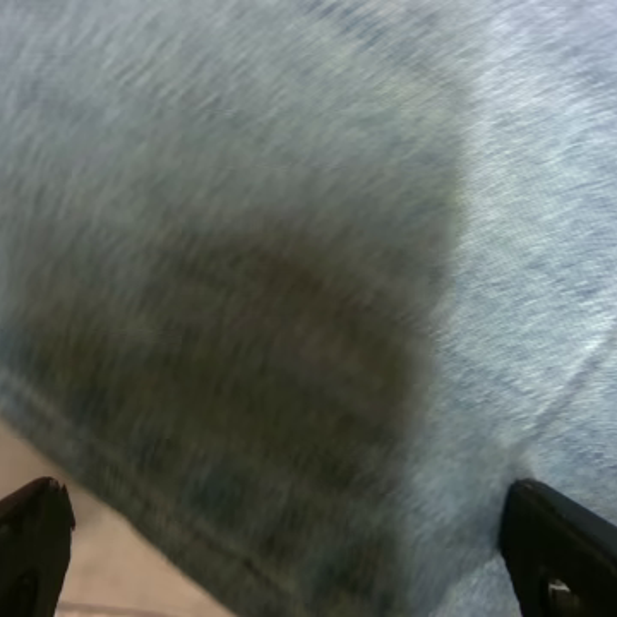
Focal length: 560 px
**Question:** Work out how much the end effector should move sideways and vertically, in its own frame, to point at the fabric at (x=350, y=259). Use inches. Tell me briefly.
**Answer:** Move 0.4 inches right and 1.7 inches up.

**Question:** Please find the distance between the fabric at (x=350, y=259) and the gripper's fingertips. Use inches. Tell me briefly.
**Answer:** Around 1.7 inches to the fabric.

